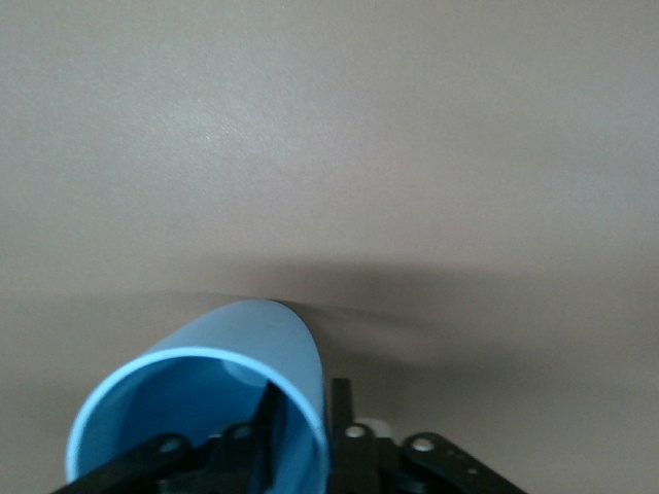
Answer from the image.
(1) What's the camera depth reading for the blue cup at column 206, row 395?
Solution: 18.9 centimetres
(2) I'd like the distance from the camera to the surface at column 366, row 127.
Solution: 21.0 centimetres
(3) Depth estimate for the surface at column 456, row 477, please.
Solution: 9.5 centimetres
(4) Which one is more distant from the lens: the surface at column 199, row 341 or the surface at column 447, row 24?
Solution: the surface at column 447, row 24
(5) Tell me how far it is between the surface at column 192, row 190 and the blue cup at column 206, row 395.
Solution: 10.4 centimetres
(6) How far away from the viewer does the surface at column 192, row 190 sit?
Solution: 21.0 centimetres
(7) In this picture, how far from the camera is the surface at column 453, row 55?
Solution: 20.6 centimetres
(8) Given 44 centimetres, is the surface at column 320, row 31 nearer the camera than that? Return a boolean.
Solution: true
